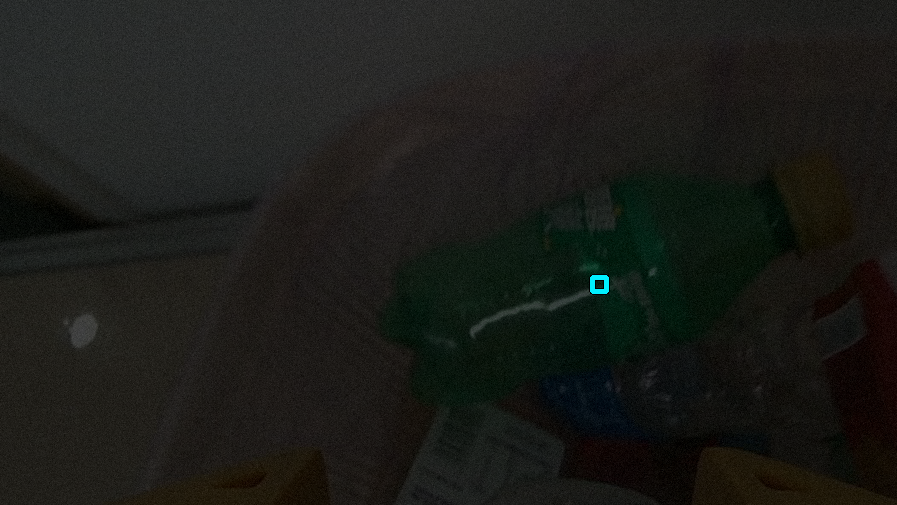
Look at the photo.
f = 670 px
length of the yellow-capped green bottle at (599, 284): 161 mm
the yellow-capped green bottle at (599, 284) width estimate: 57 mm
